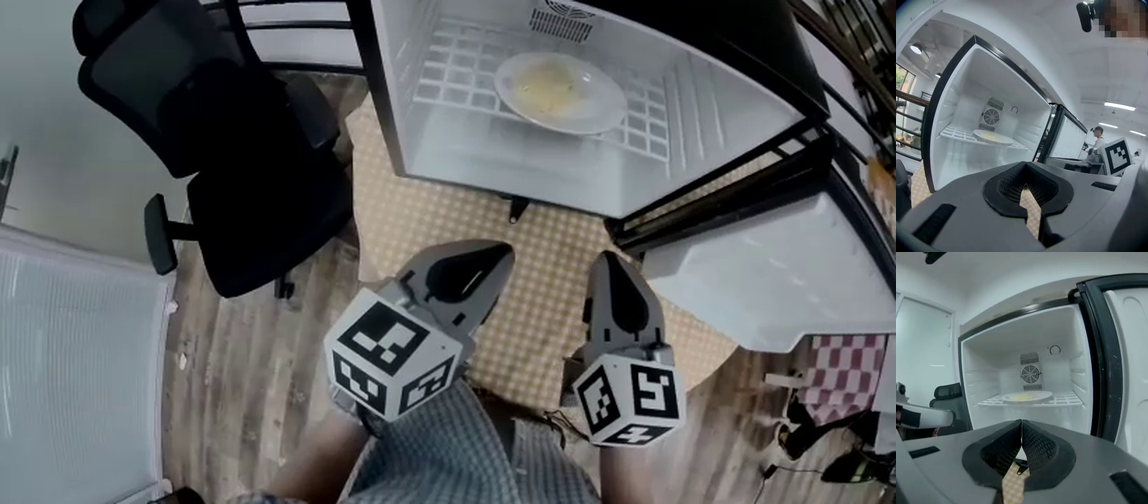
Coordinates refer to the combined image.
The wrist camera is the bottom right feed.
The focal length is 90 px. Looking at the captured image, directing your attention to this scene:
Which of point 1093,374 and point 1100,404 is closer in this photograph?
point 1100,404

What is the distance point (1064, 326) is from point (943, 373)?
5.144 feet

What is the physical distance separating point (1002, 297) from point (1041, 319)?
4.466 feet

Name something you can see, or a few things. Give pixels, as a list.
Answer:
- plate (1026, 397)

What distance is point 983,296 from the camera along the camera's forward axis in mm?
1223

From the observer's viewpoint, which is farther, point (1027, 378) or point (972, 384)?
point (1027, 378)

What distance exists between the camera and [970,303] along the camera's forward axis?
1337 millimetres

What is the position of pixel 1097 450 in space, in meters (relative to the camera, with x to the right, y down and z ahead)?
(0.050, 0.049, 0.043)

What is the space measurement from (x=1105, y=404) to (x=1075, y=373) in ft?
0.519

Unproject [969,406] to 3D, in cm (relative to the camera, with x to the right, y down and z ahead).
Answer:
(-18.8, 10.1, 29.9)

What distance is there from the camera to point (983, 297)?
4.012 feet

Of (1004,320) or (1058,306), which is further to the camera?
(1004,320)

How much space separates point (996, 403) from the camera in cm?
30.2

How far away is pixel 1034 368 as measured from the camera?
1.342 feet

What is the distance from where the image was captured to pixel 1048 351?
0.387m

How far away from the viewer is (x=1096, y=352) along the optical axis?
135 mm

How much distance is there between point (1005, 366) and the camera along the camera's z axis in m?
0.466

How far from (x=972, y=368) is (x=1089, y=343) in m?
0.366
